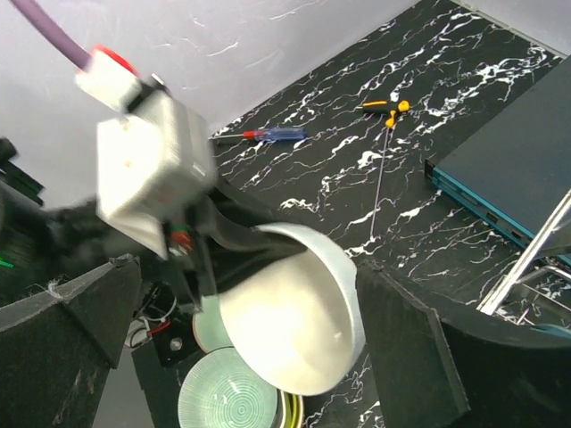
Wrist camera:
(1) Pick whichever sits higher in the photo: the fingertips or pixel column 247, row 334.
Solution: The fingertips
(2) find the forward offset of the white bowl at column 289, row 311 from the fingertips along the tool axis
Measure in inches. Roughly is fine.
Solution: 2 inches
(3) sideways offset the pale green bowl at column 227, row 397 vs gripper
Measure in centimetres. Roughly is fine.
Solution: 3 centimetres left
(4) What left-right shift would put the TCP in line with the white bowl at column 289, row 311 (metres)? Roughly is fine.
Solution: 0.03 metres right
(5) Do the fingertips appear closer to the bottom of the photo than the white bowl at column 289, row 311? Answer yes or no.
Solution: No
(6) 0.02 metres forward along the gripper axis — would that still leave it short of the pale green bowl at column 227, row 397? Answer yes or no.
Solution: Yes
